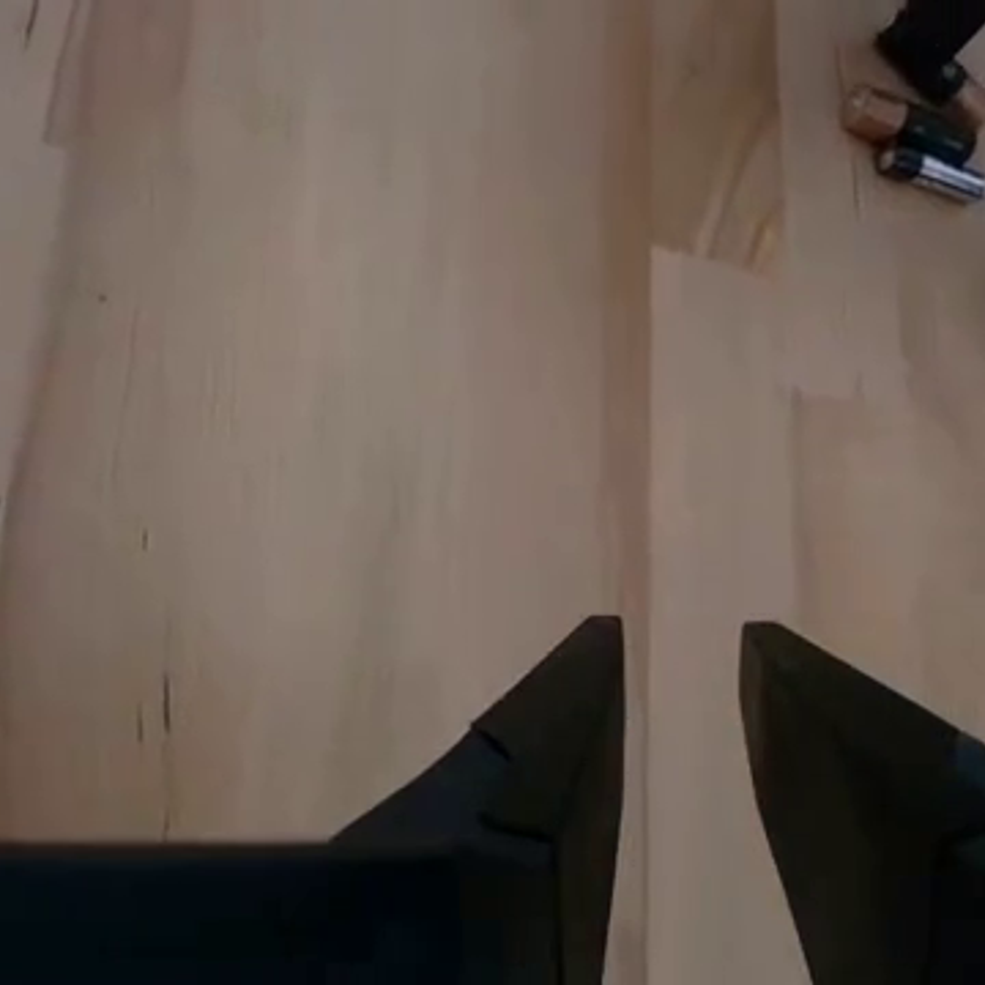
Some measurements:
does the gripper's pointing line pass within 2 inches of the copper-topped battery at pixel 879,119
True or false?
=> false
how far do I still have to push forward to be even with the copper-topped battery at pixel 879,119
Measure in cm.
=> 21.4
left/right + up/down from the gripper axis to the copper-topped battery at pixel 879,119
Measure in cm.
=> 8.0 right and 7.5 up
